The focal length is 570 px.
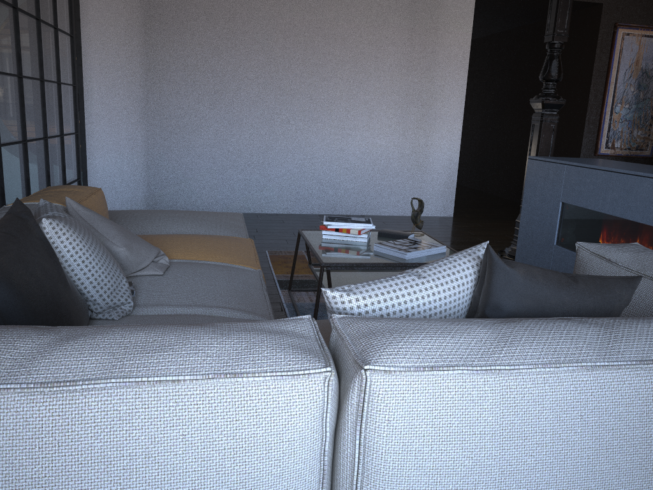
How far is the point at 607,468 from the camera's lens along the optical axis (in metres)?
1.05

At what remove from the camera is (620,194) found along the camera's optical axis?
3248mm

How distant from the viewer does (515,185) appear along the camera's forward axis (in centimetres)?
807

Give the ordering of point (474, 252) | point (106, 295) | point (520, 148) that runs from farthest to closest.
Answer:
1. point (520, 148)
2. point (106, 295)
3. point (474, 252)

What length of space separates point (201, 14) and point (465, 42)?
2.77 meters

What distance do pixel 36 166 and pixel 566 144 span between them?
19.2ft

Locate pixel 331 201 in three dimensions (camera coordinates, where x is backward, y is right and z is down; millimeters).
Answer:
(-6209, 53, -513)

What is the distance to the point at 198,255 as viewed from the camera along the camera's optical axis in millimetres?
2582

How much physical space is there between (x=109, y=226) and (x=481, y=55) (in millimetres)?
8314

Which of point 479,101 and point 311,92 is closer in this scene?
point 311,92

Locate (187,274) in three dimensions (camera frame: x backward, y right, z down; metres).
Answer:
(-2.22, -0.54, 0.10)

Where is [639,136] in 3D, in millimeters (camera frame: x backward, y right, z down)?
(-6648, 3685, -1321)

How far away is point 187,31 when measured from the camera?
5.54 m

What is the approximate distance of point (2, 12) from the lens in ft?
9.93

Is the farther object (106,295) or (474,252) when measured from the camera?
(106,295)

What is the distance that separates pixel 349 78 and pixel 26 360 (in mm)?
5438

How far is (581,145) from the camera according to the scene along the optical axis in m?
6.61

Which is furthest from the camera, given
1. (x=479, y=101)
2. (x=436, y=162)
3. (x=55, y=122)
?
(x=479, y=101)

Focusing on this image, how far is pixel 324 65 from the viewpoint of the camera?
19.2 ft

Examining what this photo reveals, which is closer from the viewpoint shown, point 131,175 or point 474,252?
point 474,252

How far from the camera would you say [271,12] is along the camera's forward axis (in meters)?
5.64

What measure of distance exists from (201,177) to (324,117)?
1444mm

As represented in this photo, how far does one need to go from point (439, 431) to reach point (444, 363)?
117mm
